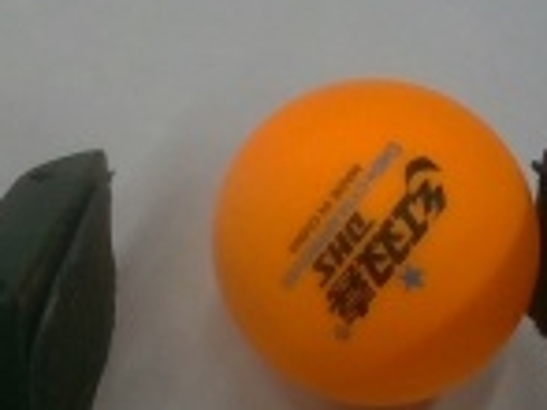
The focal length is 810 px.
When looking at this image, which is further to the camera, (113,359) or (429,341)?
(113,359)

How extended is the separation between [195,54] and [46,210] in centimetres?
6.6

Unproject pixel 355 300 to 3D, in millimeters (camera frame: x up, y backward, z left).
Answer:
(-10, -84, -8)

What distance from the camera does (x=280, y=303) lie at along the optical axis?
3.44 inches

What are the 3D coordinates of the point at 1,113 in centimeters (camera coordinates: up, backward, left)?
(1.5, -12.6, 4.4)

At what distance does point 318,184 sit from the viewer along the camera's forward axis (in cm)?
8.6

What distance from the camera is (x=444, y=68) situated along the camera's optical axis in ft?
0.496

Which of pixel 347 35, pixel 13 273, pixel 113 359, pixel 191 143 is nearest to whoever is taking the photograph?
pixel 13 273

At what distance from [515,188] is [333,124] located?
0.81 inches

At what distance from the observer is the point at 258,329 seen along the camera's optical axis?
91 millimetres

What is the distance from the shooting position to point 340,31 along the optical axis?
15.1 cm

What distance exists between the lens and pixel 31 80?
0.131 meters

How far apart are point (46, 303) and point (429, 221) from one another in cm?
3.9

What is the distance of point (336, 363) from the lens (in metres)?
0.088

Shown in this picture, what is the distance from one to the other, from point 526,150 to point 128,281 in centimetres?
7.4

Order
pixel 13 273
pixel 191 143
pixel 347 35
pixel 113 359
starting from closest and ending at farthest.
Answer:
1. pixel 13 273
2. pixel 113 359
3. pixel 191 143
4. pixel 347 35

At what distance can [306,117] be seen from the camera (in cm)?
9.2

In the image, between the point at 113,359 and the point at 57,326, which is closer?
the point at 57,326

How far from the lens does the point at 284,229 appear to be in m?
0.086

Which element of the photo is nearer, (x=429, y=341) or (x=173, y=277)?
(x=429, y=341)

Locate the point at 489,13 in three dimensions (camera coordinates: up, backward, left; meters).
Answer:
(0.039, -0.162, -0.043)

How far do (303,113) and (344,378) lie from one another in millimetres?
30
